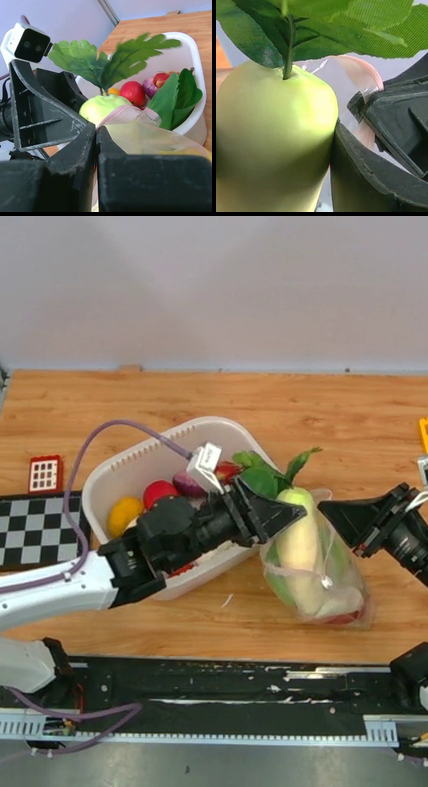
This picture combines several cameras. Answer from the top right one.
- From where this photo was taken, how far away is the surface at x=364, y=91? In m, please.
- Roughly 0.172 metres
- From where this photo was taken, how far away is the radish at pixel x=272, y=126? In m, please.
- Roughly 0.115 metres
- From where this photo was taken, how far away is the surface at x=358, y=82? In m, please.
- Roughly 0.174 metres
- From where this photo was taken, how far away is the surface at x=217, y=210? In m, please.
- Roughly 0.134 metres
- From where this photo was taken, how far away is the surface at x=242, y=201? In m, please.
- Roughly 0.127 metres
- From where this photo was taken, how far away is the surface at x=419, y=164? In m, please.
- Roughly 0.210 metres
